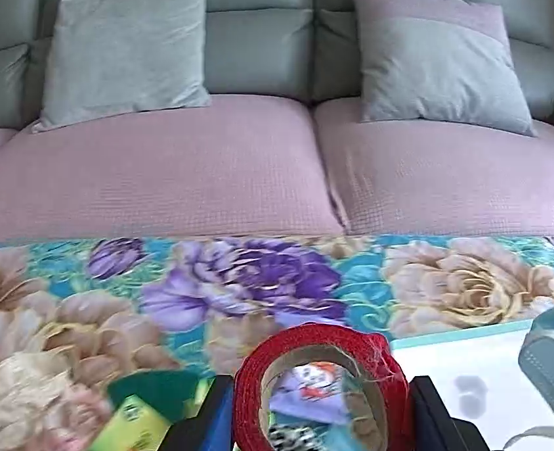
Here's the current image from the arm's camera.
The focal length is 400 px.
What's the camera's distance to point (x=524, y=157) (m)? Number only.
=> 0.671
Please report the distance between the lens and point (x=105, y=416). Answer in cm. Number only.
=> 22.5
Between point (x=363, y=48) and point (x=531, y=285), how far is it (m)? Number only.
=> 0.628
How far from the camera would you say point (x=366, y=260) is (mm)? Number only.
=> 434
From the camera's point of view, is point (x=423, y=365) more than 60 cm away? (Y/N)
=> N
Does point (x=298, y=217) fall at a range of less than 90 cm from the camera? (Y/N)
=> Y
